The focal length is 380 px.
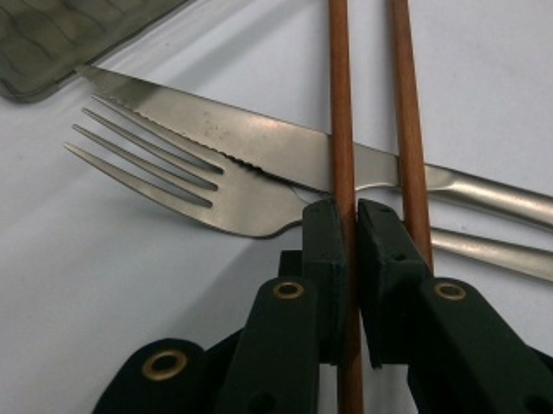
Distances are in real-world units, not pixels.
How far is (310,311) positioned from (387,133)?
90 mm

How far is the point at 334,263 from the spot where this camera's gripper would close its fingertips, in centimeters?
3.8

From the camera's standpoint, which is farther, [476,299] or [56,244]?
[56,244]

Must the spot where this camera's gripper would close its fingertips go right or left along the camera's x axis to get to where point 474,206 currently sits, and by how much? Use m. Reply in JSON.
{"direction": "right", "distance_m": 0.048}

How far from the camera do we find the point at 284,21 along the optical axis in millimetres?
152

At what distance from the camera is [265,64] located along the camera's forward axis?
0.144 m

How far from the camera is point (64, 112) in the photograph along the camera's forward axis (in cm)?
13.3

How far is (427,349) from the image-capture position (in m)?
0.065

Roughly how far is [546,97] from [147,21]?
160 mm

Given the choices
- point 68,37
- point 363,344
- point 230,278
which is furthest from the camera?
point 68,37

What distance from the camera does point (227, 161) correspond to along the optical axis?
12.4 cm

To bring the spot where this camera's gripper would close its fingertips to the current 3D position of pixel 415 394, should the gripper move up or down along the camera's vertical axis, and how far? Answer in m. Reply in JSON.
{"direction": "down", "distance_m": 0.030}

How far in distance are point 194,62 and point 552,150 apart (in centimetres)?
14.0

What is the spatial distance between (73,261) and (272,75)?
0.091 m

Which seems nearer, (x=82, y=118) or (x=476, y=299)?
(x=476, y=299)

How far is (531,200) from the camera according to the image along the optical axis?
0.122 meters

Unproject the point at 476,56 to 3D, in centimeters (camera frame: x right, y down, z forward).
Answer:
(8.4, -6.4, 15.0)

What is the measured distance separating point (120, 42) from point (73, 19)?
0.019 m

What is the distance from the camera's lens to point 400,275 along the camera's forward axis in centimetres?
7.3

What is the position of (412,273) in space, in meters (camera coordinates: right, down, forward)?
(0.027, 0.013, 0.072)

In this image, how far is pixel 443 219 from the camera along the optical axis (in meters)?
0.123

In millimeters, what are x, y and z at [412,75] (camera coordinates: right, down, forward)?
(51, -50, 136)

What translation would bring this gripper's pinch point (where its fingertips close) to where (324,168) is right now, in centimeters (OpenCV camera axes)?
(-0.5, -2.0, 1.0)

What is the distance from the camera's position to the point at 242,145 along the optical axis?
125 mm

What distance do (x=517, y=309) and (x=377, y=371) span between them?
0.055 meters

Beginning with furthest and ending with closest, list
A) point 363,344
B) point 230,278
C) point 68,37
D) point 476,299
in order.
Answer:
point 68,37
point 230,278
point 363,344
point 476,299

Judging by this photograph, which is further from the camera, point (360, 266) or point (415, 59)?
point (415, 59)
